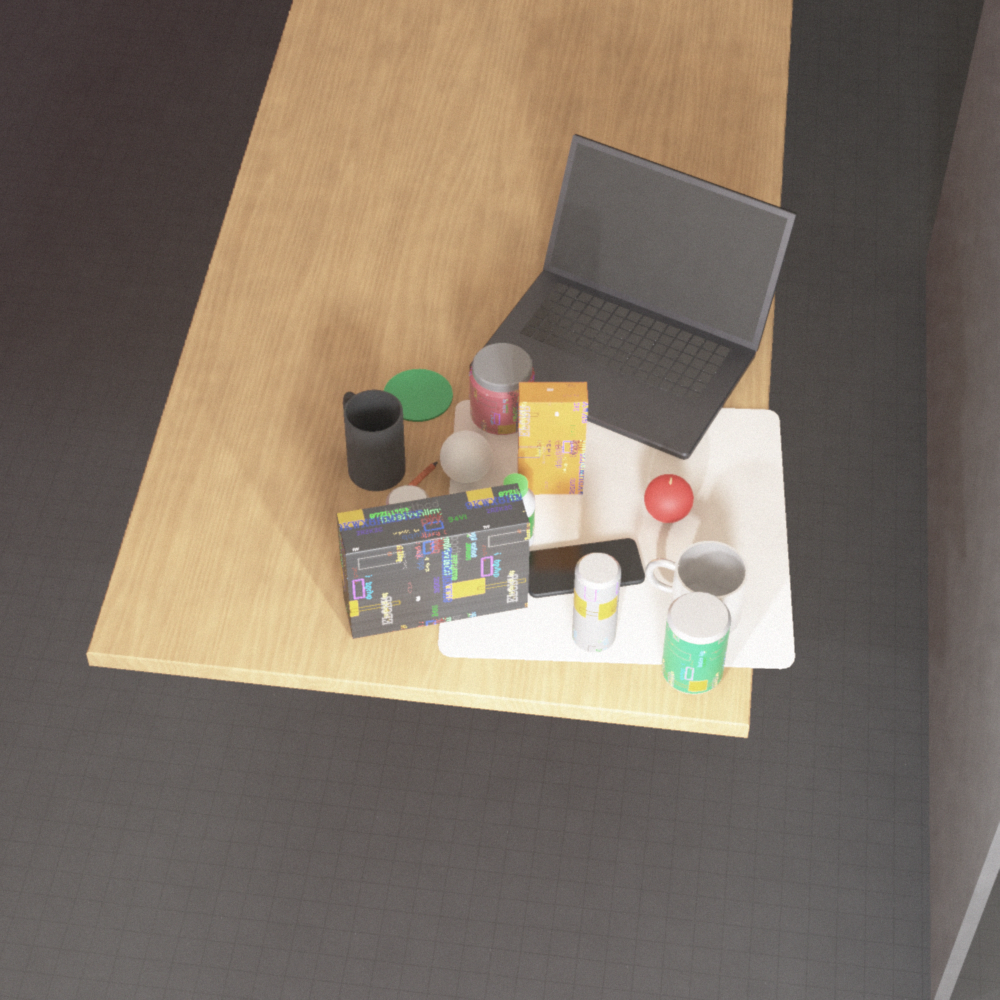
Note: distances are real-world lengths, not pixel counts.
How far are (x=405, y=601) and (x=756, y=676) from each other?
935 millimetres

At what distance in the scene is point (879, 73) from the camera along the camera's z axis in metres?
4.156

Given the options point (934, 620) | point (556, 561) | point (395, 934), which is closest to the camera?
point (556, 561)

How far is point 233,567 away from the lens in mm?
2541

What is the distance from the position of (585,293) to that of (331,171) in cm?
45.4

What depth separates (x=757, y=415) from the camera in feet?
8.876

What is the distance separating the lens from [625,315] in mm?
2805

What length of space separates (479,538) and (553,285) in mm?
588

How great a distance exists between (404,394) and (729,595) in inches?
22.22

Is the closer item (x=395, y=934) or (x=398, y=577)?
(x=398, y=577)

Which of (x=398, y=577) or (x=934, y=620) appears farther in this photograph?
(x=934, y=620)

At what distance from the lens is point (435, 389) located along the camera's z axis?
273.0 centimetres

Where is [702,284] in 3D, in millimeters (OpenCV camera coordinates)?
(273, -290, 2763)

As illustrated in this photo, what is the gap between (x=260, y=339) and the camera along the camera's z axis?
9.164ft

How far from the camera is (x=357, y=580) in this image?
2384 millimetres

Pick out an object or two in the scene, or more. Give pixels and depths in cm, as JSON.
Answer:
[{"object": "mug", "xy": [374, 439], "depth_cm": 254.4}, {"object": "box", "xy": [552, 436], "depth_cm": 252.9}]

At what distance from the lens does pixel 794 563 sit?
3.346 meters

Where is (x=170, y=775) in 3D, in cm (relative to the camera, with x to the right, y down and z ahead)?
(-49.5, 41.3, 308.0)
